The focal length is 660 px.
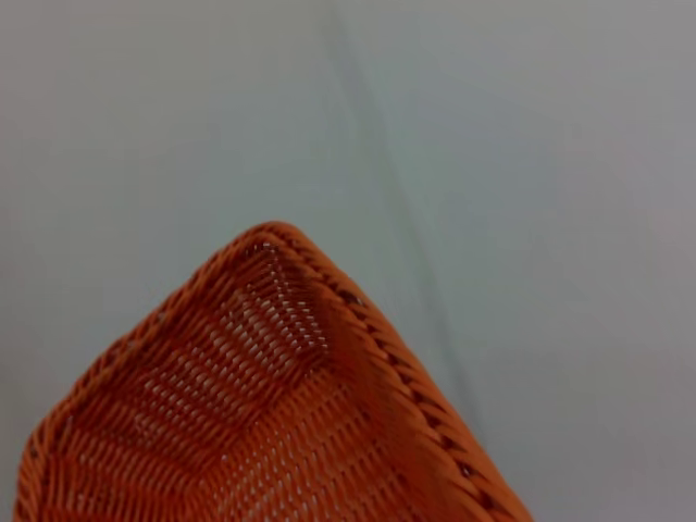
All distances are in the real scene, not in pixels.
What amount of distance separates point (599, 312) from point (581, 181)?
0.066 meters

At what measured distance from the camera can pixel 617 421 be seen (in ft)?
0.999

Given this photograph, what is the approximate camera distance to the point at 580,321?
1.042 ft

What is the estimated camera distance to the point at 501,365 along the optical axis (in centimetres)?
32.9

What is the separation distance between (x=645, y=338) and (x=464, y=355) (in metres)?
0.084

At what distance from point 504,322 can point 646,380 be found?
0.069 meters

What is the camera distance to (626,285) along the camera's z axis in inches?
12.30

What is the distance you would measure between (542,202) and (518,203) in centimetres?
1.2

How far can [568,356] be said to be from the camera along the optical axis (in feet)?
1.041

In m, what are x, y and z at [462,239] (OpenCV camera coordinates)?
(0.057, -0.012, 0.348)

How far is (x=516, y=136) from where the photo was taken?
0.346 meters

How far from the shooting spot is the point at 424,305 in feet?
1.150

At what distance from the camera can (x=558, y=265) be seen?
32.6 centimetres

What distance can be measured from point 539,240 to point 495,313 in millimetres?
43

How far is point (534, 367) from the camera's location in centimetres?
32.2

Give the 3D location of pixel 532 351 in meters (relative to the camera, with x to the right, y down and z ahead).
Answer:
(0.087, 0.044, 0.324)

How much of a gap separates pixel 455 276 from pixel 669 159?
0.380 feet

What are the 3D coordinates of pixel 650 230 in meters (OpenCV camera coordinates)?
(0.139, -0.015, 0.312)
